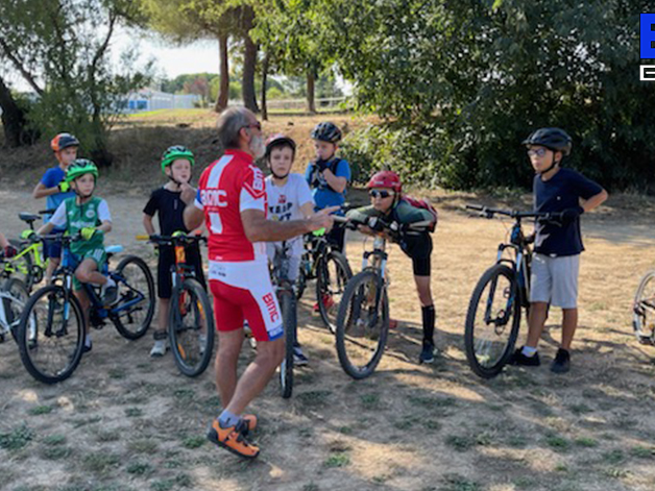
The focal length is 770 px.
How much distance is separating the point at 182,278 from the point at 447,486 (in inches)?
110

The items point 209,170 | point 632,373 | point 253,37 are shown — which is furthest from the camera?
point 253,37

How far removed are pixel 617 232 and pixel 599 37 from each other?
358 centimetres

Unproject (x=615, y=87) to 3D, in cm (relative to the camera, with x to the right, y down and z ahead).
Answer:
(587, -322, 1576)

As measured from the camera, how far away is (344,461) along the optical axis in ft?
15.2

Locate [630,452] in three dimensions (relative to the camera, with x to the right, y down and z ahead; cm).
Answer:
(185, 126, 472)

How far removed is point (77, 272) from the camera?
6.42m

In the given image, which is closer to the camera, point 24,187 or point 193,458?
point 193,458

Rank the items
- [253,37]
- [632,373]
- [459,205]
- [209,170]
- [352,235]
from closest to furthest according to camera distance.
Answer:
[209,170] < [632,373] < [352,235] < [459,205] < [253,37]

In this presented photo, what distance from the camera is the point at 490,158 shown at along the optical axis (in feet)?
57.9

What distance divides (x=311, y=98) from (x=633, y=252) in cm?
3001

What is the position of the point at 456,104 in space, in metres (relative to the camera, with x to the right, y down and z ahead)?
(2.87, -3.13, 17.23)

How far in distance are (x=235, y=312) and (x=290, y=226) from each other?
2.31 ft

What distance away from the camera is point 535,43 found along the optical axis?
15.2m

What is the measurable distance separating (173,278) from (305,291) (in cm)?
304

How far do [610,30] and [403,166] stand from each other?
606 cm

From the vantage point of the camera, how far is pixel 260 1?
21.1 m

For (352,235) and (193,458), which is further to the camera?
(352,235)

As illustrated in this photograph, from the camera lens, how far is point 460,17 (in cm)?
1588

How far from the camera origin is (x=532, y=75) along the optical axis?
657 inches

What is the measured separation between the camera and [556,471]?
448cm

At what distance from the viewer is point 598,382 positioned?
6.02 metres

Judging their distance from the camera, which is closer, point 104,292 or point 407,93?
point 104,292
